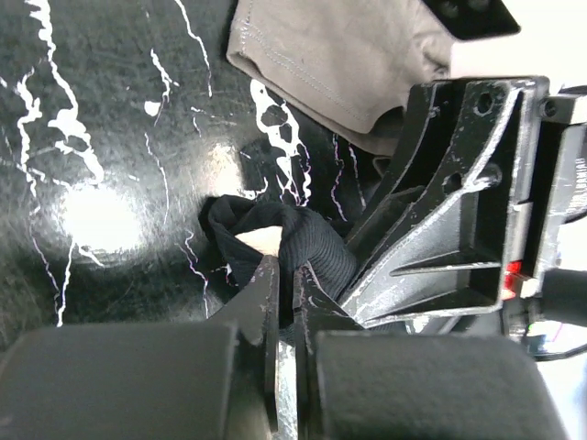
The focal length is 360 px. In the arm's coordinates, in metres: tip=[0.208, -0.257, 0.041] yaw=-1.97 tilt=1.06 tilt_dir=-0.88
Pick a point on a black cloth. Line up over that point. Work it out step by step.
Black cloth: at (308, 238)
Spot straight below the gripper: (247, 263)
Gap right in the picture ≈ -0.001 m
Gap up in the picture ≈ 0.013 m
Picture right, in the arm's axes = (cos(yaw), sin(yaw)) = (cos(-1.97), sin(-1.97)) = (-0.389, -0.921)
Picture up, in the arm's axes = (-sin(yaw), cos(yaw)) = (0.921, -0.389)
Move = gap right × picture right + gap up × picture up = -0.001 × (-0.389, -0.921) + 0.013 × (0.921, -0.389) = (0.012, -0.004) m
Goal = tip + move = (0.208, -0.257) + (0.012, -0.004) = (0.220, -0.261) m
Distance to move = √(0.012² + (-0.004)²) = 0.013 m
Lined up before moving (within 0.02 m)? 0.013 < 0.02, so yes
